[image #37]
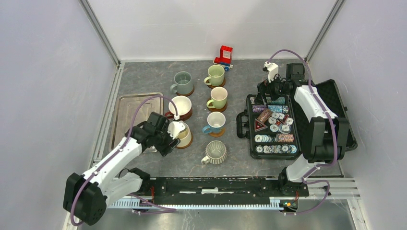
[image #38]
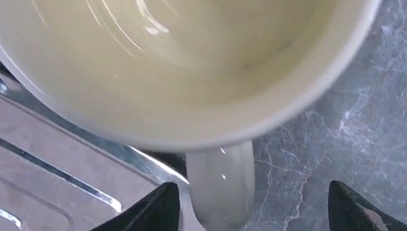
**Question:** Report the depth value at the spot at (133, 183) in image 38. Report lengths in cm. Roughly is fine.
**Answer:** 21 centimeters from the camera.

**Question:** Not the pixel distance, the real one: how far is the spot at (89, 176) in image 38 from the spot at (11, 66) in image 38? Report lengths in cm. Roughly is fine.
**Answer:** Straight line: 13 centimeters.

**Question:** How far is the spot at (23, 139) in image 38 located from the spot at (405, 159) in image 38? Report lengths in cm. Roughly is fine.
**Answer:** About 20 centimeters apart.

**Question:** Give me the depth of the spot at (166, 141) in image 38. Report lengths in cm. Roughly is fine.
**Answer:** The spot at (166, 141) in image 38 sits about 9 centimeters away.

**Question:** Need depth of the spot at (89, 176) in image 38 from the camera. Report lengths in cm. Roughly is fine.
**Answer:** 22 centimeters.

